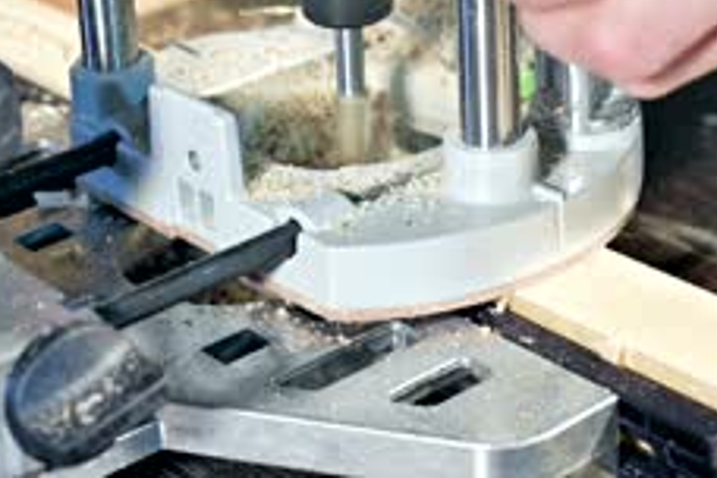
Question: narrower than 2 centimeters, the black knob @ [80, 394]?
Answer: Nope

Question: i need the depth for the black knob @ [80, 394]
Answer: Around 72.2 centimeters.

